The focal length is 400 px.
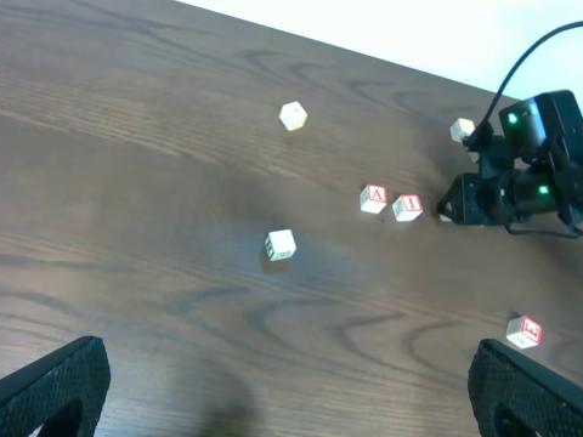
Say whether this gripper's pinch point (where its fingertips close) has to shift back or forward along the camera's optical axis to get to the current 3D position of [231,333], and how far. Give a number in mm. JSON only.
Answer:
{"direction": "forward", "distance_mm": 377}

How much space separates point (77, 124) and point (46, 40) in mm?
176

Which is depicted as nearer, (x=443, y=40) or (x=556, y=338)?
(x=556, y=338)

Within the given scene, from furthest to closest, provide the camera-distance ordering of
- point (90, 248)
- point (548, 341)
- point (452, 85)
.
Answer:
point (452, 85), point (548, 341), point (90, 248)

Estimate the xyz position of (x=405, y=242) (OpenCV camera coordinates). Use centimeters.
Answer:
(17.2, 3.6, 60.1)

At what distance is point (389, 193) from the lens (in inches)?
25.08

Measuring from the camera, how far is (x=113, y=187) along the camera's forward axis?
52.1cm

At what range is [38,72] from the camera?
57.7 cm

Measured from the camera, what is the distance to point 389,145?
68.9 cm

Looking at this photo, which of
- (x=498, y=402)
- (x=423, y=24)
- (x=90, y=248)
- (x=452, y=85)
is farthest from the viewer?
(x=452, y=85)

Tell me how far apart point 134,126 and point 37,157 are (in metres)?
0.133

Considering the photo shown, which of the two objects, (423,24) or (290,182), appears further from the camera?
(423,24)

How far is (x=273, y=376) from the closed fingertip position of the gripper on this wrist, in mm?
397

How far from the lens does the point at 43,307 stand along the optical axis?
0.432 meters

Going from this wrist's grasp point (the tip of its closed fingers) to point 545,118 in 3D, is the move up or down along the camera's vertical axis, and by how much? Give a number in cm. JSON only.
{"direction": "up", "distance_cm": 13.5}

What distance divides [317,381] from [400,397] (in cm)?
10.8

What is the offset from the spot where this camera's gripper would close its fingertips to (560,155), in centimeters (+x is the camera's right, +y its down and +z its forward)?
(26.8, -9.6, 29.5)

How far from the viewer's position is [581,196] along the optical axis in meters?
0.369

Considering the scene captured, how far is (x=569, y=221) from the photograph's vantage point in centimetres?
40.5

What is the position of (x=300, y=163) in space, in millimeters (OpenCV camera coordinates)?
(14, -87, 620)

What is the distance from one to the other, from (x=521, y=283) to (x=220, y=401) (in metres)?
0.488

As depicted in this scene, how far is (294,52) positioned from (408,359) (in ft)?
1.855

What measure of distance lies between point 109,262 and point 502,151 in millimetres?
509

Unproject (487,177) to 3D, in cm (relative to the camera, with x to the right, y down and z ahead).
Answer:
(25.2, -5.2, 50.8)

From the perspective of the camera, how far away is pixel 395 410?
480 millimetres

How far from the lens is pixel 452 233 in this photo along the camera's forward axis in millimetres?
633
